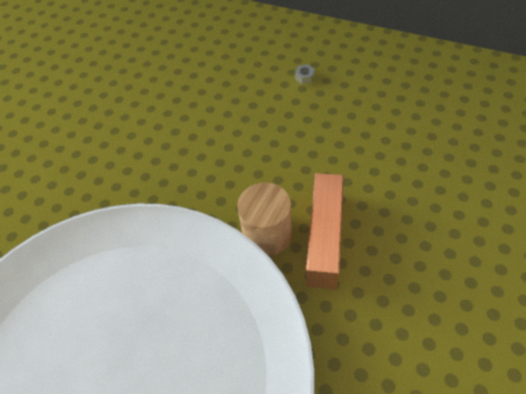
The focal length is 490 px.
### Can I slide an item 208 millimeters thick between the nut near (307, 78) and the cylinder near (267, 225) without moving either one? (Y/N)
N

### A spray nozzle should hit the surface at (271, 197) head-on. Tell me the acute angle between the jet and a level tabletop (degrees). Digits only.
90

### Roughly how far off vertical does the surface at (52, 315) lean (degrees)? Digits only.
90

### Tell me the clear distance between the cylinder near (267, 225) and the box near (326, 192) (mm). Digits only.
11

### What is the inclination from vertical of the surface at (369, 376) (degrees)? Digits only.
90

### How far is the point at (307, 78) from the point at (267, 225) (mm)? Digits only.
147

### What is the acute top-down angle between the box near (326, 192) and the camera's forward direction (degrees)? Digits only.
12

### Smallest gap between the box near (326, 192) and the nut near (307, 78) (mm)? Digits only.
99

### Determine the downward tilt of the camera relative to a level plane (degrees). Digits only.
56

